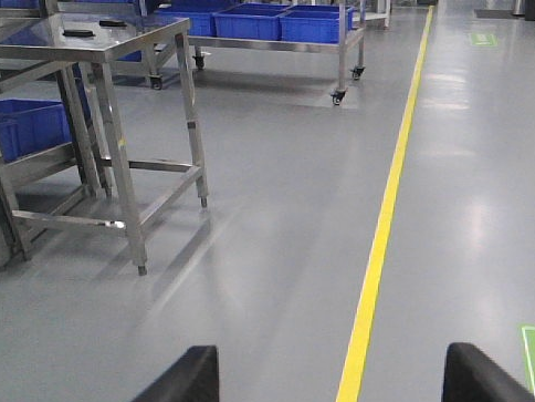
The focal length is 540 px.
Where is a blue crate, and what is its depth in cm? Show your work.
Pixel: (238, 22)
Edges: (214, 20), (278, 24)
Span in pixels = sqrt((278 - 214)^2 + (24 - 20)^2) = 64 px
True span ≈ 47.9 cm
Depth = focal length * true span / span in pixels = 540 * 47.9 / 64 = 404.2 cm
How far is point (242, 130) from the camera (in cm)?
338.5
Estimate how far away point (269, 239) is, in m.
2.229
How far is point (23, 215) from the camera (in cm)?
201.1
